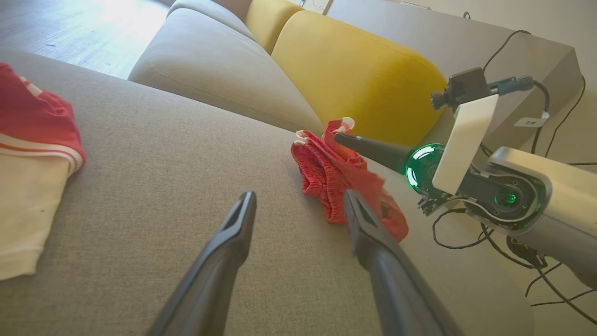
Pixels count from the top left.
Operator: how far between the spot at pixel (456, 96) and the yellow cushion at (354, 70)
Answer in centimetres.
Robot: 67.8 centimetres.
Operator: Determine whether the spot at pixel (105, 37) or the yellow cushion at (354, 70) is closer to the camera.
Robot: The yellow cushion at (354, 70).
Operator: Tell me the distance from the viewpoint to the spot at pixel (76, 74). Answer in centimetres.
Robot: 28.2 centimetres.
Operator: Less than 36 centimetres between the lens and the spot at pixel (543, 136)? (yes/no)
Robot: No.
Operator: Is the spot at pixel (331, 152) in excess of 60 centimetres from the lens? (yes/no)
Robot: No.
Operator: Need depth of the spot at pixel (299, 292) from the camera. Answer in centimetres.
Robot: 20.3 centimetres.
